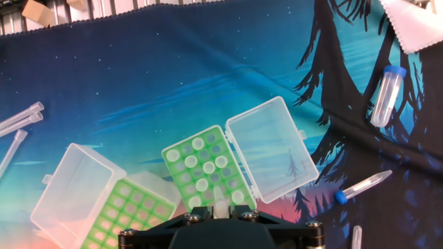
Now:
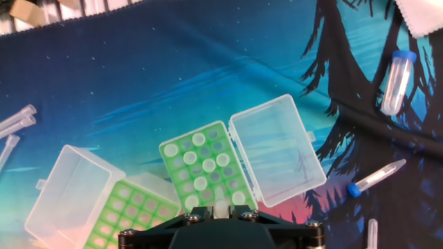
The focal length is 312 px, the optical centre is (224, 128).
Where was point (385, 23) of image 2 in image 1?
[378, 38]
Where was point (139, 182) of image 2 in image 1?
[138, 180]
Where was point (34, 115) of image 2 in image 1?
[41, 112]
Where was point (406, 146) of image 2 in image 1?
[392, 158]
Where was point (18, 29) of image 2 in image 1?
[28, 28]
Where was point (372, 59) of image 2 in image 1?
[365, 72]
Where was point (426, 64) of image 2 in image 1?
[415, 79]
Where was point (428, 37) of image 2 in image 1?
[418, 53]
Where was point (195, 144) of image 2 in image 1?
[195, 149]
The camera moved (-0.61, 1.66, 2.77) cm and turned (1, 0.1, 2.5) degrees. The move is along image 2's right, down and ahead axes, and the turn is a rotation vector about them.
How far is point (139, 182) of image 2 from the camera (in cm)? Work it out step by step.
Match in image 1: (138, 180)
Lens distortion: small
Corrected for the turn = (138, 180) rotated by (-1, -0.1, -2.5) degrees = (140, 189)
Parallax in y = 189 - 182 = 7 px, too small to triangulate
Depth by eye ≈ 51.7 cm
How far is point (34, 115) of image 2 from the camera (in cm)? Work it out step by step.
Match in image 1: (41, 112)
Lens distortion: small
Corrected for the turn = (41, 112) rotated by (-1, -0.1, -2.5) degrees = (40, 125)
Parallax in y = 125 - 115 = 10 px
Pixels from centre = 125 - 128 = -3 px
Depth = (focal length * move down - pixels from centre * move ahead) / parallax = (312 * 1.66 - (-3) * 2.77) / 10 = (517.92 - (-8.31)) / 10 = 526.23 / 10 = 52.6 cm
